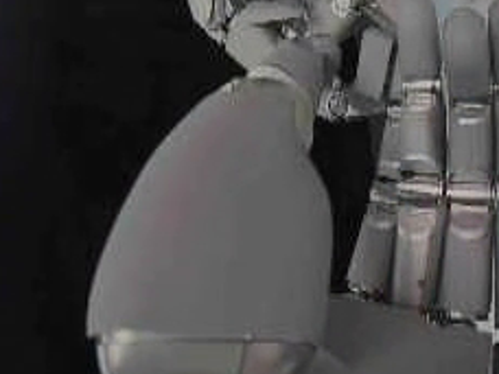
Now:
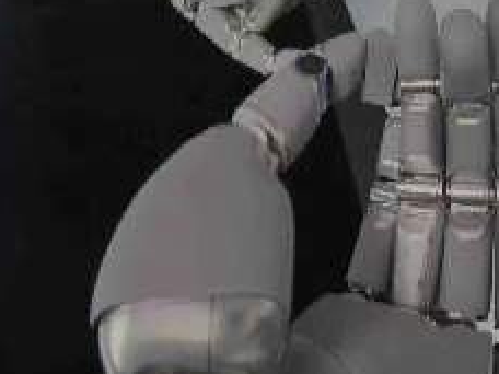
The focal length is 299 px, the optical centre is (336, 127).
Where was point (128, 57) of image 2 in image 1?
[159, 2]
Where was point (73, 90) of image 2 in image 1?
[101, 27]
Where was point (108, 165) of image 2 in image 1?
[130, 107]
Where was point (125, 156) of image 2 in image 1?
[148, 101]
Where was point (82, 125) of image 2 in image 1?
[107, 63]
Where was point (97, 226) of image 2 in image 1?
[113, 166]
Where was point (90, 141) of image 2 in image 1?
[115, 80]
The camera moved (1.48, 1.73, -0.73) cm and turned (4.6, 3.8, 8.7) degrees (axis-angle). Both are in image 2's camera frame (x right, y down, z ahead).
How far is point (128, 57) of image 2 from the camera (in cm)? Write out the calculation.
Same point in image 1: (159, 2)
Lens distortion: too large to triangulate
Depth ≈ 85.0 cm
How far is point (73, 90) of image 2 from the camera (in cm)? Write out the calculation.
Same point in image 1: (101, 27)
Lens distortion: too large to triangulate
Depth ≈ 73.8 cm
